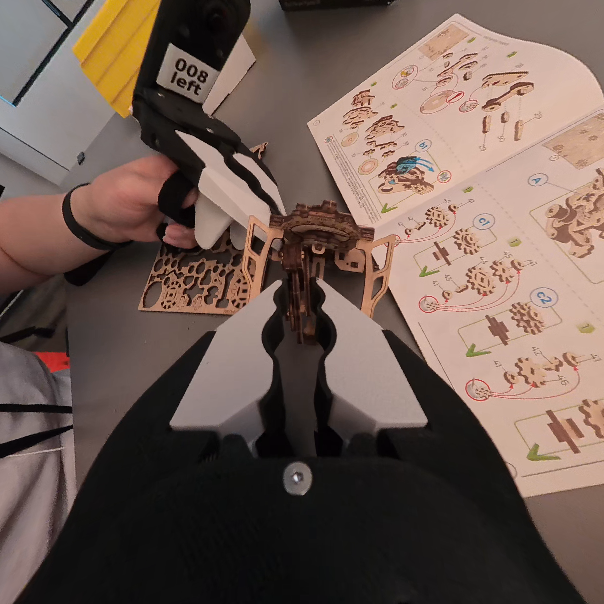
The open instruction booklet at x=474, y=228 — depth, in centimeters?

approx. 14.3 centimeters

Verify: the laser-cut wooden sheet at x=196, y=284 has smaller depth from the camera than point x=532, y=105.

no

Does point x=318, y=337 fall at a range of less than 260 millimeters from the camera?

yes

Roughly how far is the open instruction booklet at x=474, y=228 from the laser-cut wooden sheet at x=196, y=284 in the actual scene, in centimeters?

approx. 22.8 centimeters

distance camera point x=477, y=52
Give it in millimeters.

approx. 181 millimeters

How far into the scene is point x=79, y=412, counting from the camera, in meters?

approx. 0.267 meters

